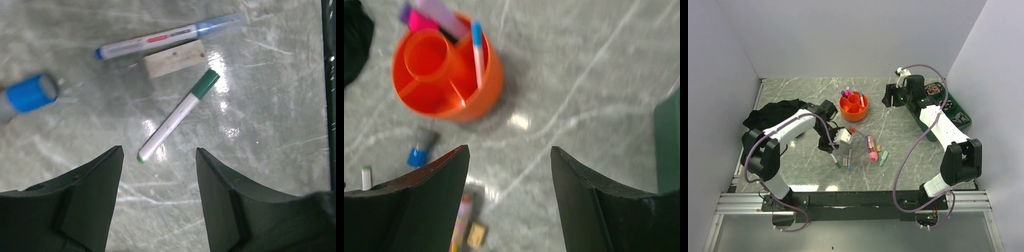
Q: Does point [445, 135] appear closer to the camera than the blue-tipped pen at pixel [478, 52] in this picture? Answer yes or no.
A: No.
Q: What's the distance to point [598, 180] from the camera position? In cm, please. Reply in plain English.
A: In camera coordinates, point [598, 180] has a depth of 8.5 centimeters.
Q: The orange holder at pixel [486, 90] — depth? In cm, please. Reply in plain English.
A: The camera sees the orange holder at pixel [486, 90] at a depth of 27.5 centimeters.
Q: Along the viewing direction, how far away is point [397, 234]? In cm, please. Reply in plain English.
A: In camera coordinates, point [397, 234] has a depth of 6.6 centimeters.
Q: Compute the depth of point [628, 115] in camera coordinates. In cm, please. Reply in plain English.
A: The distance between the lens and point [628, 115] is 30.7 centimeters.
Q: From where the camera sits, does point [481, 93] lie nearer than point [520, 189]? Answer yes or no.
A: Yes.
